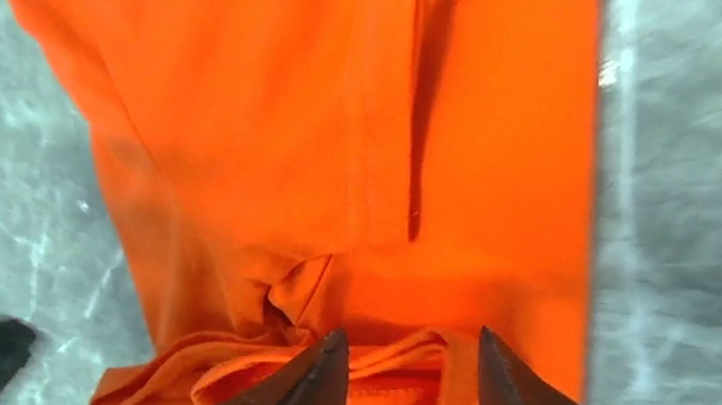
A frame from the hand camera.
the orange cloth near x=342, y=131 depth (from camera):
7 inches
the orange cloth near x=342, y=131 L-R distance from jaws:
left by 1 inch
